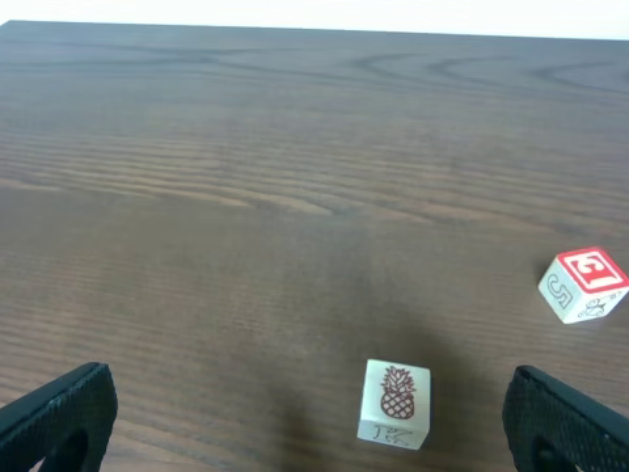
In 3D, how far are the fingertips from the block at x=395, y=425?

11.1 centimeters

